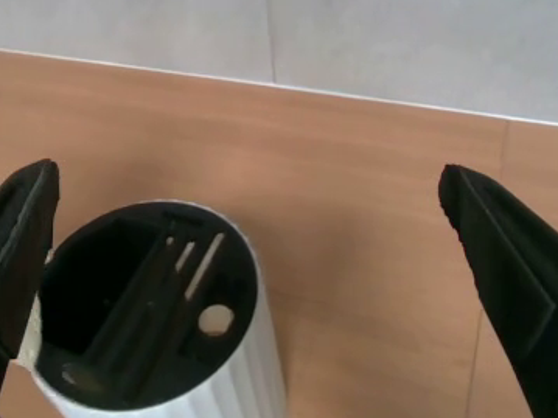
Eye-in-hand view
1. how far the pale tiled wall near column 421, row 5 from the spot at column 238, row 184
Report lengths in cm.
30.6 cm
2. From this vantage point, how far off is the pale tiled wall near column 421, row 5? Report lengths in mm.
607 mm
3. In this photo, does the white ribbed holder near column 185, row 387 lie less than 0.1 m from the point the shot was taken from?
no
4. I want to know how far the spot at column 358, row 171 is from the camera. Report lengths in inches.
26.1 in
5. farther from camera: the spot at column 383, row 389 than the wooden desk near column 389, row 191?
no
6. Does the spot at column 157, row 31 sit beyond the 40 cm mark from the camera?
yes
